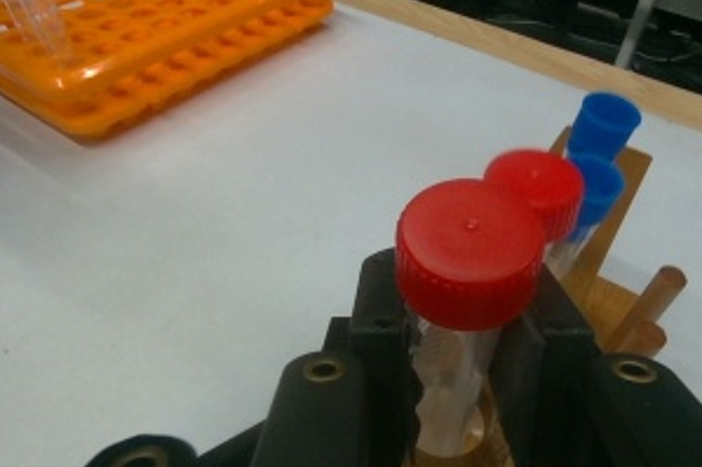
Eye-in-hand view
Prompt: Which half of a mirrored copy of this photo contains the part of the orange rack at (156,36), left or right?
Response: right

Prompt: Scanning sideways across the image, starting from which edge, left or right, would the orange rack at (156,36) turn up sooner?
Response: left

